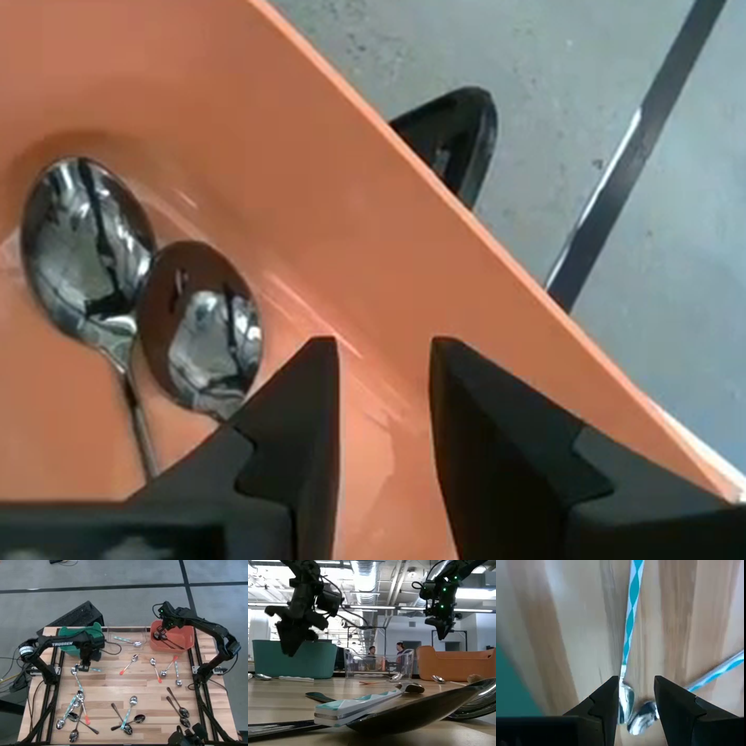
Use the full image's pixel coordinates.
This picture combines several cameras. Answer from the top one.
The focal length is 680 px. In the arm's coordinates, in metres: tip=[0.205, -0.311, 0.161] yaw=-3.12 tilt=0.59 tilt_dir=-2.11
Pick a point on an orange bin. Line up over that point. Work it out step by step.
Orange bin: pixel (269, 146)
Where the gripper would land: (224, 355)
Gap right in the picture ≈ 0.002 m
Gap up in the picture ≈ 0.061 m
Picture right, in the arm's axes = (cos(yaw), sin(yaw)) = (cos(-3.12), sin(-3.12)) = (-1.000, -0.022)
Picture up, in the arm's axes = (-sin(yaw), cos(yaw)) = (0.022, -1.000)
Move = gap right × picture right + gap up × picture up = 0.002 × (-1.000, -0.022) + 0.061 × (0.022, -1.000) = (-0.001, -0.061) m
Goal = tip + move = (0.205, -0.311) + (-0.001, -0.061) = (0.204, -0.372) m
Distance to move = √((-0.001)² + (-0.061)²) = 0.061 m
Already lined up (within 0.02 m)? 0.061 ≥ 0.02, so no
